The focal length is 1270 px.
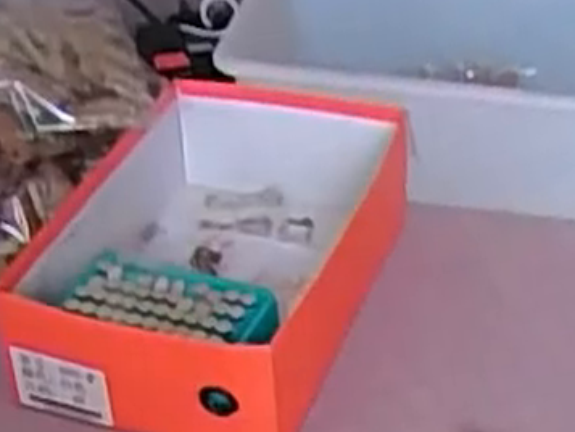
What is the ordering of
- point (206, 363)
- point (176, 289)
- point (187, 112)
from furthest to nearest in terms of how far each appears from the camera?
point (187, 112) > point (176, 289) > point (206, 363)

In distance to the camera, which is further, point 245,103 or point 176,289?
point 245,103

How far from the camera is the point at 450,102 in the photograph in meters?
0.943

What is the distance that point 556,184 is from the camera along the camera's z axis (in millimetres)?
983

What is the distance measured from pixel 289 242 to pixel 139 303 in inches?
7.83

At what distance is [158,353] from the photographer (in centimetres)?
74.4

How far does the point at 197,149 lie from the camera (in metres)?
0.984

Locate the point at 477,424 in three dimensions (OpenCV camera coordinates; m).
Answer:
(0.117, 0.128, 0.784)

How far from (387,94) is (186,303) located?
0.258 m

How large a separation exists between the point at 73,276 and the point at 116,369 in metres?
0.086

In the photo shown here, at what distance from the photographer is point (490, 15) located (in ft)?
3.756

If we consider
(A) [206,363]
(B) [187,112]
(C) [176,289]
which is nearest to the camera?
(A) [206,363]

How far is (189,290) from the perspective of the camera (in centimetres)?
81.5

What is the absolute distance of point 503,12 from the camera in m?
1.144

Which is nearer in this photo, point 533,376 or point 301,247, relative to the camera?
point 533,376

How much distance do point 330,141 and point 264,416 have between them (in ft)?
0.945

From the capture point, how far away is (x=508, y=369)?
83.2cm

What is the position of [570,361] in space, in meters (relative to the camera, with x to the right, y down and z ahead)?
(0.190, 0.098, 0.860)

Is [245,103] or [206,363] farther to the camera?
[245,103]

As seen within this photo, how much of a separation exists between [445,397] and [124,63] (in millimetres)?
342

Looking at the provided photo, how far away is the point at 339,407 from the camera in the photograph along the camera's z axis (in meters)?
0.795

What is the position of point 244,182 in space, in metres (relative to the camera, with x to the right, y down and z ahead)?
(-0.035, -0.026, 1.006)

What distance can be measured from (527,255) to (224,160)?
0.795 feet
